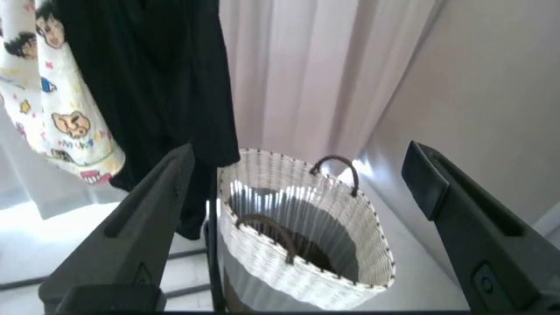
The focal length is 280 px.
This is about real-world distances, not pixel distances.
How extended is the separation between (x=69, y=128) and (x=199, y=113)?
20.8 centimetres

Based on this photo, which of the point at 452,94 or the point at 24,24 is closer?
the point at 24,24

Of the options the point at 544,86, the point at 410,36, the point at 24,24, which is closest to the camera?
the point at 24,24

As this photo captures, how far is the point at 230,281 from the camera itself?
825 mm

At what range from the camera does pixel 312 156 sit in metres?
1.281

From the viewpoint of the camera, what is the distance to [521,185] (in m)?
0.922

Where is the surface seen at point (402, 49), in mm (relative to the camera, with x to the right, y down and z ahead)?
(516, -449, 1171)

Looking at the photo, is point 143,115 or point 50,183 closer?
point 143,115

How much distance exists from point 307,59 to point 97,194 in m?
0.984

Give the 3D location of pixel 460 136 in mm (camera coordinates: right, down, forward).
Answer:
(711, -85, 1096)

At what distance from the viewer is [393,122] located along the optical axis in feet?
4.566

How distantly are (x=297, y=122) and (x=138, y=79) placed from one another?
2.486 ft

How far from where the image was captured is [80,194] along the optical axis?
111.5 centimetres

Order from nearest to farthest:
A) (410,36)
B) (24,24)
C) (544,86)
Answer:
(24,24) → (544,86) → (410,36)

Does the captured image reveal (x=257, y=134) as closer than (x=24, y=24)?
No

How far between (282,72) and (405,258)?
917mm

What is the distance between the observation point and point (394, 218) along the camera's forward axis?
1361mm

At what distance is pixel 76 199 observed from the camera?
111.3 centimetres

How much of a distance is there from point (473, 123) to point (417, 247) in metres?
0.571

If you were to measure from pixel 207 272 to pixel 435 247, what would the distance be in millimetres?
942

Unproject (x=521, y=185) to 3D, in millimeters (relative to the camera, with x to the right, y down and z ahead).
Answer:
(800, 92, 920)

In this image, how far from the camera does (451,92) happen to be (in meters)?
1.121

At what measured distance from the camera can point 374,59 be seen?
1132mm
